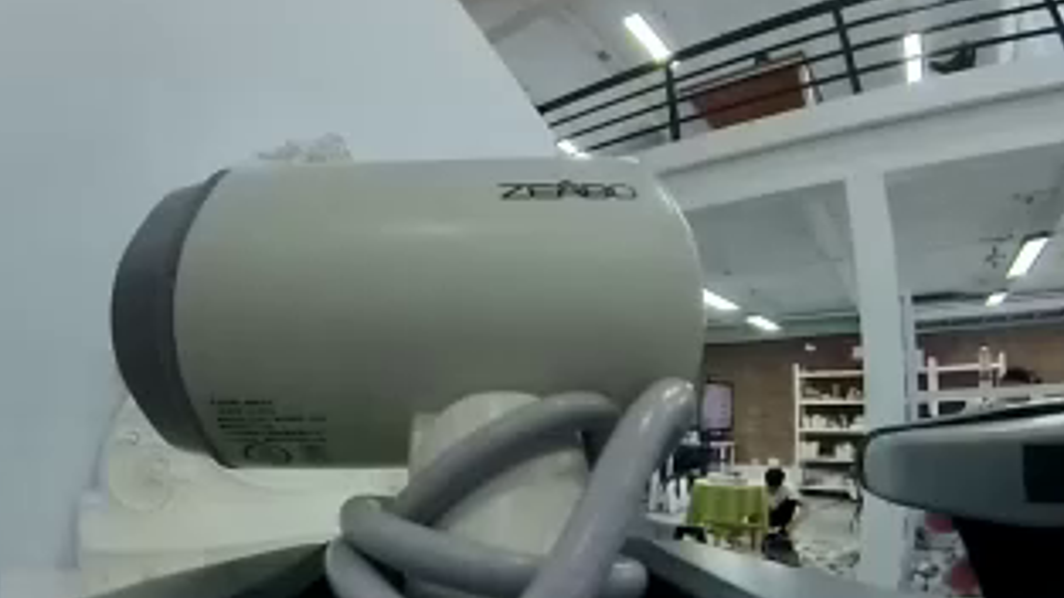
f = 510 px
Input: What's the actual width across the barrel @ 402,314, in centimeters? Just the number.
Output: 5.7
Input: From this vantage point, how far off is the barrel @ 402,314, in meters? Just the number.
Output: 0.097
